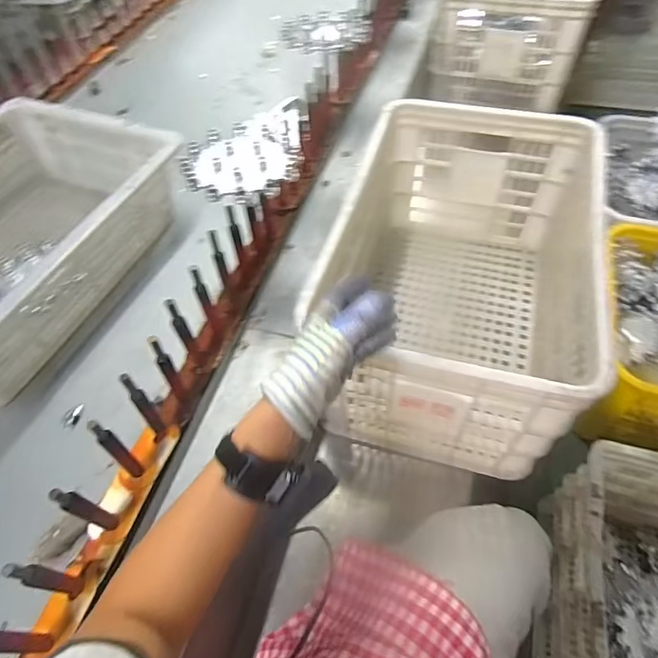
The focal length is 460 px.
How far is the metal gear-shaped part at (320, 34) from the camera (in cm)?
81.5
